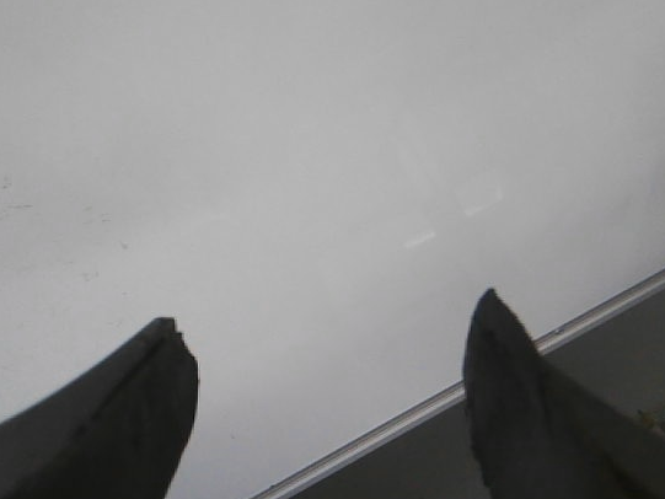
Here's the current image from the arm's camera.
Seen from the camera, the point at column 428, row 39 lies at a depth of 33.8 centimeters.
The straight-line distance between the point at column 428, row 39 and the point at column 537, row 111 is 9.0 centimeters.
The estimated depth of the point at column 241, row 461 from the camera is 43.3 centimeters.
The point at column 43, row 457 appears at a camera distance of 7.1 centimeters.
